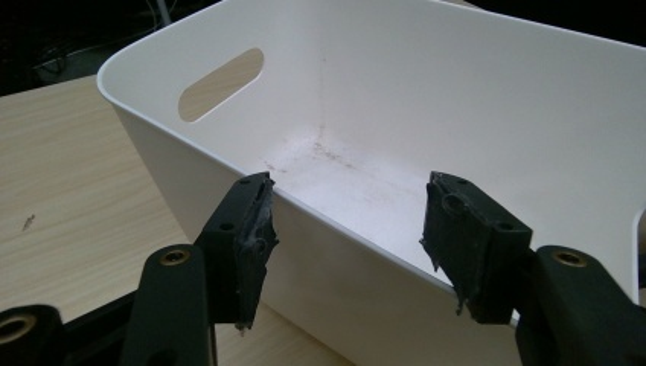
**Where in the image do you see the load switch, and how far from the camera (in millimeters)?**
This photo doesn't show any load switch.

